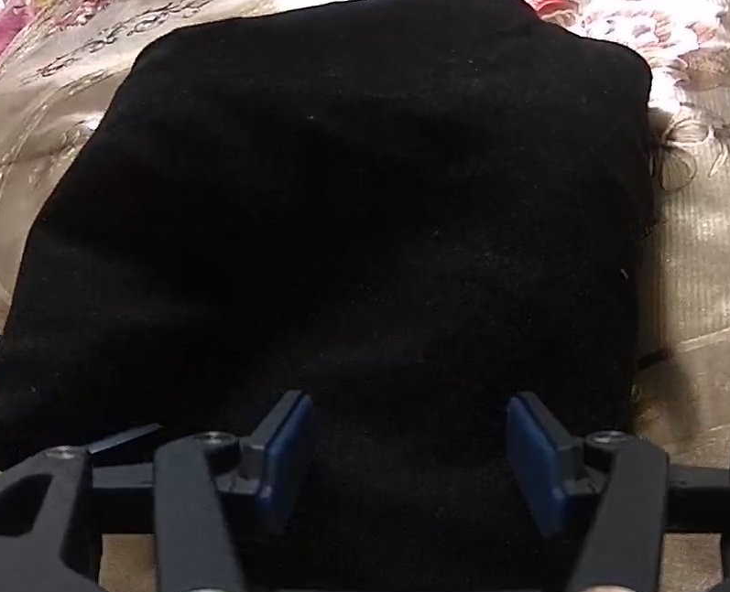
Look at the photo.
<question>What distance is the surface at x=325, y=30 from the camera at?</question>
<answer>24.0 centimeters or so.</answer>
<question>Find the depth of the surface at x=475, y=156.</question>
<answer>It's 18.9 centimeters away.</answer>
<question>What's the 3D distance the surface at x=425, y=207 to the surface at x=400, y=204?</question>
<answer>approx 0.7 centimeters</answer>
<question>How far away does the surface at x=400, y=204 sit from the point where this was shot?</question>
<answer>Roughly 19.2 centimeters.</answer>
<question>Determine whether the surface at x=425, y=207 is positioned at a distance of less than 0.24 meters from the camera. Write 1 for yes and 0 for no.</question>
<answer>1</answer>
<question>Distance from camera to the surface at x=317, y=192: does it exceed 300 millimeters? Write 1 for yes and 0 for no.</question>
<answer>0</answer>
